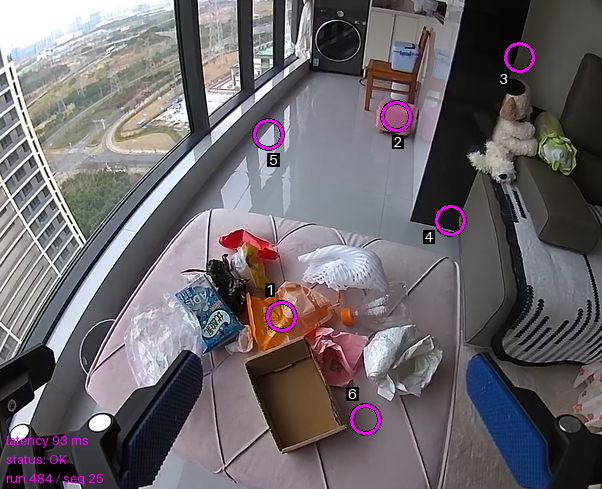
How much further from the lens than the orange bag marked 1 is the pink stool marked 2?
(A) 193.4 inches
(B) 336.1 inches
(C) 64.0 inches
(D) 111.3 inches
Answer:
(C) 64.0 inches
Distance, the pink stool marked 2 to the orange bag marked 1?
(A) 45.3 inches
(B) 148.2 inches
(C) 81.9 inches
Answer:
(C) 81.9 inches
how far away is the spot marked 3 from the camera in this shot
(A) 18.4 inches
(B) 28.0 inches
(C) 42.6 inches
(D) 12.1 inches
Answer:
(C) 42.6 inches
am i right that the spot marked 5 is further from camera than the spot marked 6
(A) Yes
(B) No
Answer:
(A) Yes
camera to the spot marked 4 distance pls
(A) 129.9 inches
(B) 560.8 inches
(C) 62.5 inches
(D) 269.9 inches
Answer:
(C) 62.5 inches
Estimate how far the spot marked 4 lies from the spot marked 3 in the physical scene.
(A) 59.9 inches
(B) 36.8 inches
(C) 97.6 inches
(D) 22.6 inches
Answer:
(B) 36.8 inches
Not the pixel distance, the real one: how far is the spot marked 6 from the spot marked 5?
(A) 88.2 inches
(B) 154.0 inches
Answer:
(A) 88.2 inches
